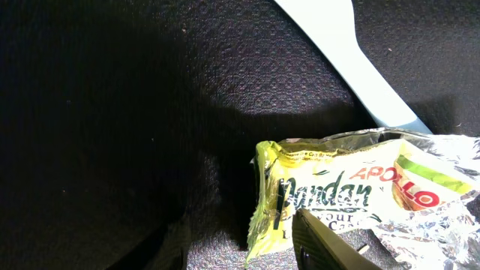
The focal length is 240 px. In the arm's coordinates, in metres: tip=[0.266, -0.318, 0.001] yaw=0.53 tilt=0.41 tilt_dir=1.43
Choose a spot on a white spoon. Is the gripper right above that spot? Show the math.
White spoon: at (322, 17)
Going straight down, the gripper lands at: (235, 213)
Error right in the picture ≈ 0.033 m
Error up in the picture ≈ 0.079 m
Picture right, in the arm's axes = (cos(yaw), sin(yaw)) = (cos(0.53), sin(0.53)) = (0.863, 0.506)
Picture up, in the arm's axes = (-sin(yaw), cos(yaw)) = (-0.506, 0.863)
Move = error right × picture right + error up × picture up = 0.033 × (0.863, 0.506) + 0.079 × (-0.506, 0.863) = (-0.011, 0.085) m
New position = tip + move = (0.266, -0.318) + (-0.011, 0.085) = (0.255, -0.233) m
Distance to move = √((-0.011)² + 0.085²) = 0.086 m
Lined up (within 0.02 m)? 0.086 ≥ 0.02, so no
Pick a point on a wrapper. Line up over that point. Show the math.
Wrapper: at (384, 176)
Going straight down, the gripper lands at: (235, 213)
Error right in the picture ≈ 0.057 m
Error up in the picture ≈ 0.018 m
Picture right, in the arm's axes = (cos(yaw), sin(yaw)) = (cos(0.53), sin(0.53)) = (0.863, 0.506)
Picture up, in the arm's axes = (-sin(yaw), cos(yaw)) = (-0.506, 0.863)
Move = error right × picture right + error up × picture up = 0.057 × (0.863, 0.506) + 0.018 × (-0.506, 0.863) = (0.040, 0.044) m
New position = tip + move = (0.266, -0.318) + (0.040, 0.044) = (0.306, -0.274) m
Distance to move = √(0.040² + 0.044²) = 0.059 m
Lined up already (within 0.02 m)? 0.059 ≥ 0.02, so no
